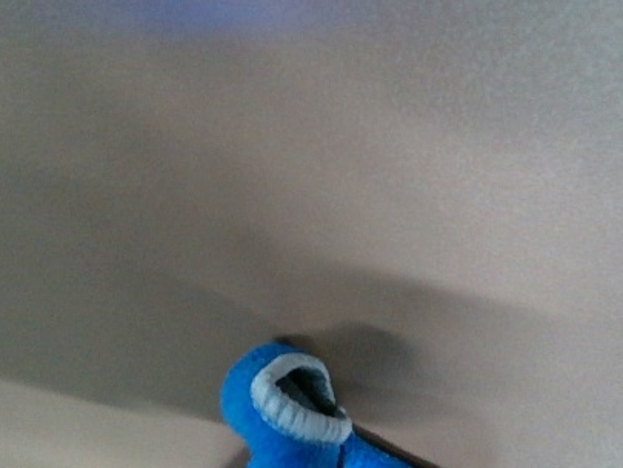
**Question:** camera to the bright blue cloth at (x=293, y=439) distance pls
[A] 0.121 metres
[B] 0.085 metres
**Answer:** [A]

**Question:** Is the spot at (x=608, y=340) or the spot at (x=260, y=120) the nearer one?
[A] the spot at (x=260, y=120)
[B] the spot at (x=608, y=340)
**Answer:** [A]

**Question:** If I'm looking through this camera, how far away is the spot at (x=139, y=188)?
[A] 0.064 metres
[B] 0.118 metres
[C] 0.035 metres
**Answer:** [B]

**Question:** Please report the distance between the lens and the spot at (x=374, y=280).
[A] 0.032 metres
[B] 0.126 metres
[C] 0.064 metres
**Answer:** [B]

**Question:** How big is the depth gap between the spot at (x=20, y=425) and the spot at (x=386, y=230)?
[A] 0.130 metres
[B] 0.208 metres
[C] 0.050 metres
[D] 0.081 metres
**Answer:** [C]

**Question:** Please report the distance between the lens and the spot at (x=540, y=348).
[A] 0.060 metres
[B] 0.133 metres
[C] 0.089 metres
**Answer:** [B]

